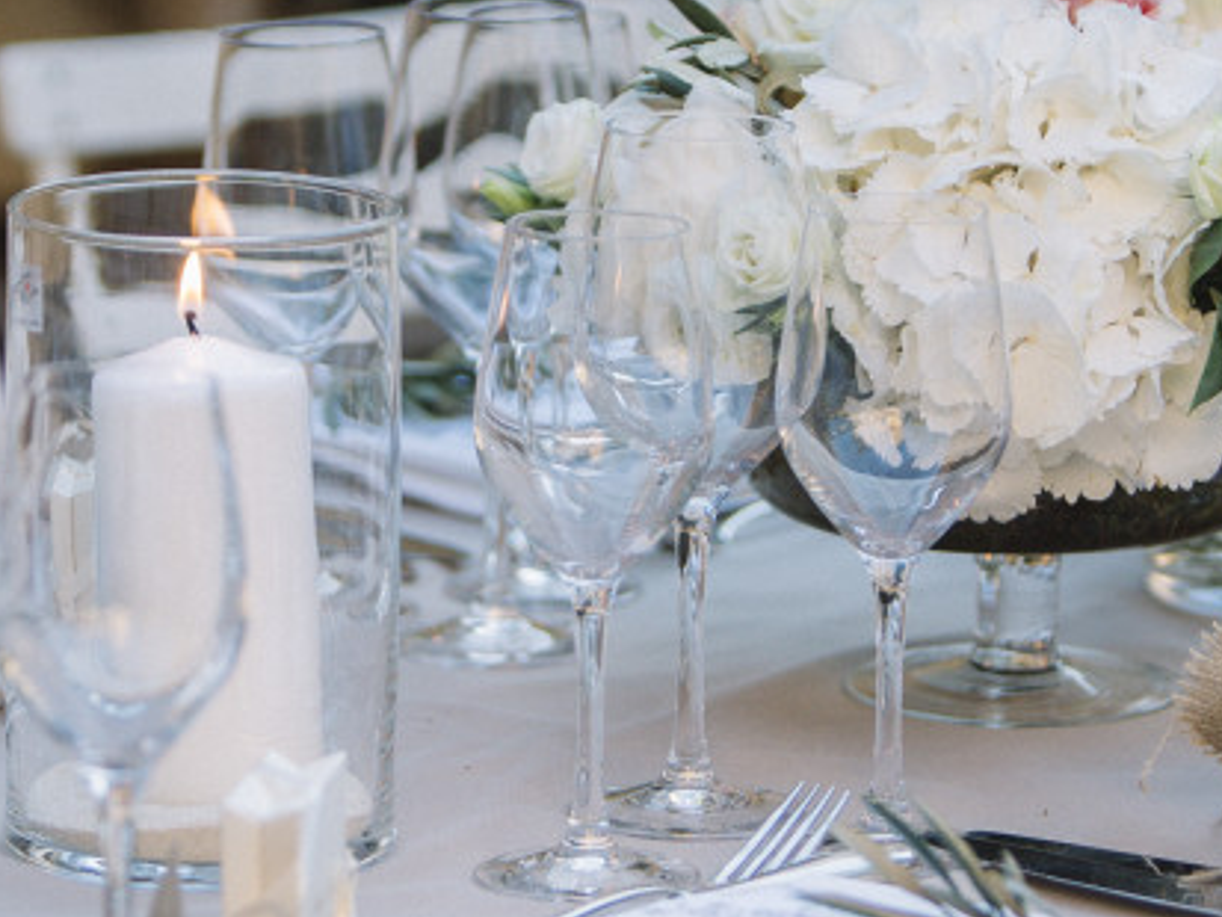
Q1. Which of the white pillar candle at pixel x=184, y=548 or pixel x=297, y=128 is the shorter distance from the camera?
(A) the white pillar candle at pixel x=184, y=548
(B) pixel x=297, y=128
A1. (A)

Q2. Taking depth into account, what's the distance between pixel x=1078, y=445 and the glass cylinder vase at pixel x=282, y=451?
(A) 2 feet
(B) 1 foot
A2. (B)

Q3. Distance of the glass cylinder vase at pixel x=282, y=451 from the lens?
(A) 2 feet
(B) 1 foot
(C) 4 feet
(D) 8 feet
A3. (C)

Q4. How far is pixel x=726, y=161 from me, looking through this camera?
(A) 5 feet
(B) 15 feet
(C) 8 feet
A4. (A)

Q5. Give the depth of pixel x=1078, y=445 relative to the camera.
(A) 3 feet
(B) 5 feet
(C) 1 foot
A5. (B)

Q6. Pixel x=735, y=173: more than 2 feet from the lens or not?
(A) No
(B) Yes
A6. (B)

